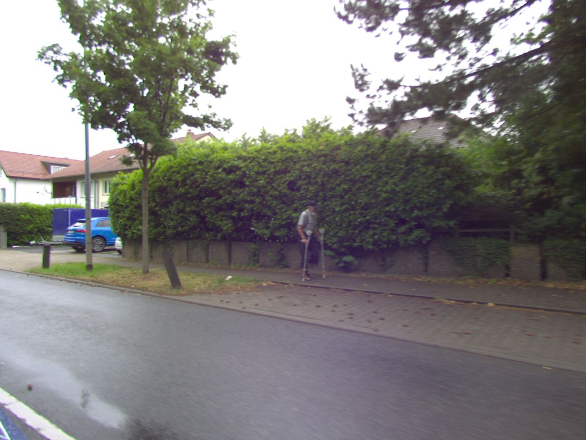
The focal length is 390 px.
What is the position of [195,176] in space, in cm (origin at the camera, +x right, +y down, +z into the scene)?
(-297, -129, 1207)

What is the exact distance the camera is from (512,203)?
7.64 meters

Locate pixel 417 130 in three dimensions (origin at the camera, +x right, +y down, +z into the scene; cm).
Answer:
(270, -189, 841)

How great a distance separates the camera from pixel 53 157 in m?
57.2

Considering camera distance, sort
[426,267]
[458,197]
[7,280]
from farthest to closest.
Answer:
[7,280] > [426,267] > [458,197]

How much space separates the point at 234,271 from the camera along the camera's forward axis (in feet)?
33.2

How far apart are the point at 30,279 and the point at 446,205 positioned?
10651 mm

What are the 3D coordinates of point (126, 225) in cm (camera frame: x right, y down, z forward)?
(-626, 19, 1497)

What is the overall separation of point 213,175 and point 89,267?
4433mm

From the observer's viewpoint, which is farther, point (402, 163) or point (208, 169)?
point (208, 169)

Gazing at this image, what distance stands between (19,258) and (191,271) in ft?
34.5

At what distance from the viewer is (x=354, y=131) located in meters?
9.48

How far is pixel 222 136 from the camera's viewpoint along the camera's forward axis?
1544cm

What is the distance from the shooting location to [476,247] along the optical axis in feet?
25.3

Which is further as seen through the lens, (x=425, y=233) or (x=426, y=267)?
(x=425, y=233)

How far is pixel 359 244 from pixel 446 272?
199cm

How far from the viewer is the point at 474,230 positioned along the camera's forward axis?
318 inches

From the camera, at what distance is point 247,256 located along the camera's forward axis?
11414 mm

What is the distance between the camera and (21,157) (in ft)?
175

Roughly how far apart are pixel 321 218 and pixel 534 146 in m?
4.99

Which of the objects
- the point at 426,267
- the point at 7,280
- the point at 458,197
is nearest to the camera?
the point at 458,197

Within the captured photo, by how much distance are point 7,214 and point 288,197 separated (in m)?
20.8

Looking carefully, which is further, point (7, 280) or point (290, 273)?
point (7, 280)
